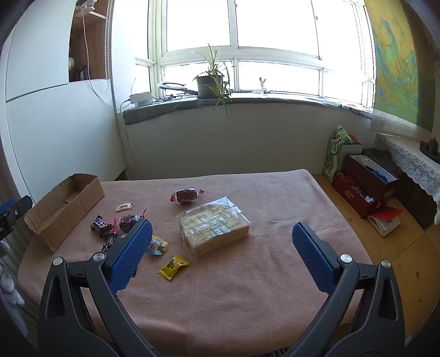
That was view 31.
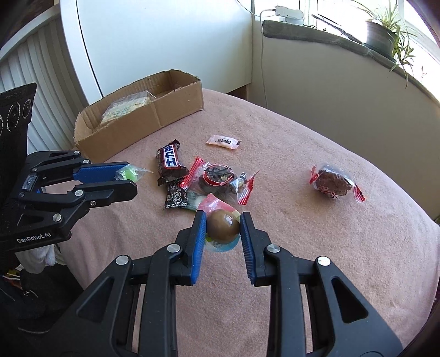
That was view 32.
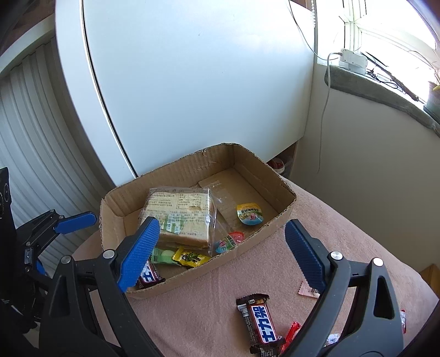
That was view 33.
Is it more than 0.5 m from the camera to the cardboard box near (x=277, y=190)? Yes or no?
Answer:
no
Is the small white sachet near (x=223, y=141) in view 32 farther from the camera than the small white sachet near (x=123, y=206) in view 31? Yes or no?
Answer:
no
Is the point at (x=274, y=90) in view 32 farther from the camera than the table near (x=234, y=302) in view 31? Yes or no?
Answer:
yes
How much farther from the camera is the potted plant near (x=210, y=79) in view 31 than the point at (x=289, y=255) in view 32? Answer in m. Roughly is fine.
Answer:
0.63
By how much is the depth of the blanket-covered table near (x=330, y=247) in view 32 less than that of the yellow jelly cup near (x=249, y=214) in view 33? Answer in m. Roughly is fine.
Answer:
0.09
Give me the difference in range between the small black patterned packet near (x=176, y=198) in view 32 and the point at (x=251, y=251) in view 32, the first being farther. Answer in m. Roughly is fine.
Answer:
0.11
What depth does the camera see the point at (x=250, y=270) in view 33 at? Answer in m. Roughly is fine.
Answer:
0.20
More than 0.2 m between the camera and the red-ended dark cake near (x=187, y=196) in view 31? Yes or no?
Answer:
yes
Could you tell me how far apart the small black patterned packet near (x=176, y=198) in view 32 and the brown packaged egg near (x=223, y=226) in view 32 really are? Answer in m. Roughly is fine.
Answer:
0.09
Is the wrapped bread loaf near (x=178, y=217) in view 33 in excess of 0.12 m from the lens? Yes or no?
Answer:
yes
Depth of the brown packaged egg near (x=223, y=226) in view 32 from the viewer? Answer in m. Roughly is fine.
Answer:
0.12
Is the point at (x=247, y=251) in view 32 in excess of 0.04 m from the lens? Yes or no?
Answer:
yes
